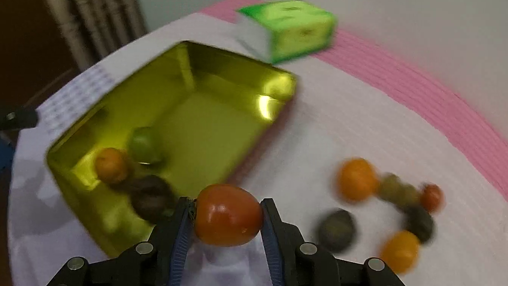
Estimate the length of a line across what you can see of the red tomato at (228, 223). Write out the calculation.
Real span ~ 3.1 cm
Edges: (226, 246), (232, 185)
Span in pixels = sqrt((232 - 226)**2 + (246 - 185)**2) = 61 px
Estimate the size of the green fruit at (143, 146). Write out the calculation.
Real span ~ 3.7 cm
Edges: (140, 127), (147, 164)
Span in pixels = sqrt((147 - 140)**2 + (164 - 127)**2) = 38 px
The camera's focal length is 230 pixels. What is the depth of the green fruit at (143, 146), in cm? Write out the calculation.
Distance from the camera = focal length * real span / span in pixels = 230 * 3.7 / 38 = 22.4 cm
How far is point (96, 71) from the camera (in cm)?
36.5
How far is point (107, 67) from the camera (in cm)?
36.7
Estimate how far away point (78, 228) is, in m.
0.20
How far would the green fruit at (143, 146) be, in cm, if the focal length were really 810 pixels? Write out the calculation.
Distance from the camera = focal length * real span / span in pixels = 810 * 3.7 / 38 = 78.9 cm
